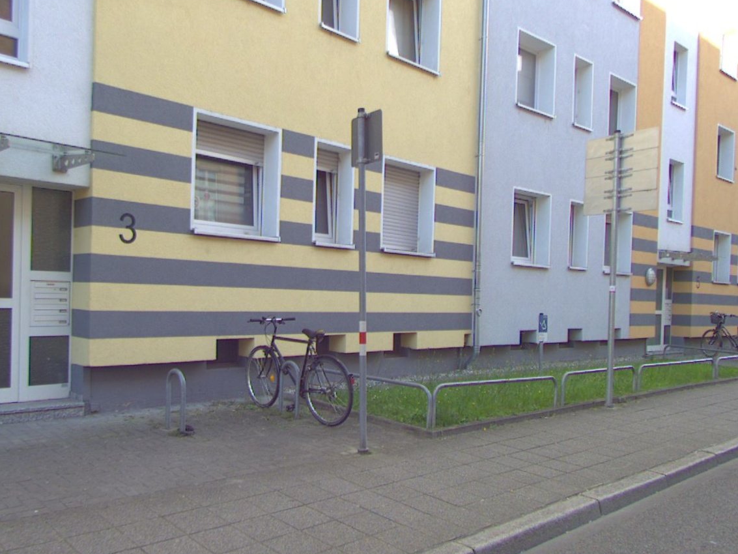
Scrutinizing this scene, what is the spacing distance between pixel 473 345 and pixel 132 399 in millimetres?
6445

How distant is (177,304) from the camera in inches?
275

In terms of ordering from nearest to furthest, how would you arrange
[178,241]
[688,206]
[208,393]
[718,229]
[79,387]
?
[79,387]
[178,241]
[208,393]
[688,206]
[718,229]

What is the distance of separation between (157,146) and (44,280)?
1.80m

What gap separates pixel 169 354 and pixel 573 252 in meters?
9.74

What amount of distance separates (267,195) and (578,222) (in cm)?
816

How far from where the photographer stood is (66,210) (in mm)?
6485

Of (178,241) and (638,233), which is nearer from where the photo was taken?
(178,241)

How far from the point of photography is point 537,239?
13.1 meters

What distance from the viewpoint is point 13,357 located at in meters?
5.98

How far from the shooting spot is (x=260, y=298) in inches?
310

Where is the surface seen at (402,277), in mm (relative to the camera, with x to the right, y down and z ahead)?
(478, 9, 9869)

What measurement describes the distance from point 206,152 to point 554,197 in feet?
25.2

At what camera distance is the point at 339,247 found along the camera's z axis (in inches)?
351

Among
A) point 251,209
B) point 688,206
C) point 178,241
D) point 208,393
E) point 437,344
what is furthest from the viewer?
point 688,206

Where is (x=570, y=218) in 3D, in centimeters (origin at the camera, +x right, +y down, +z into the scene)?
(393, -111, 1338)

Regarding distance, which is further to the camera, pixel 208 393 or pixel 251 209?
pixel 251 209

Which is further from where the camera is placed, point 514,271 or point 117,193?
point 514,271

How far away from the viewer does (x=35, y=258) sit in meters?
6.24

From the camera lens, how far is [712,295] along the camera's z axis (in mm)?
18392

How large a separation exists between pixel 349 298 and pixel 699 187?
12.5 m

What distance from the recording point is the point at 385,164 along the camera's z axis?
9.80m

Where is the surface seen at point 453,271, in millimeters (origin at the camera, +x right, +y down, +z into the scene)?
(1345, -83, 10822)
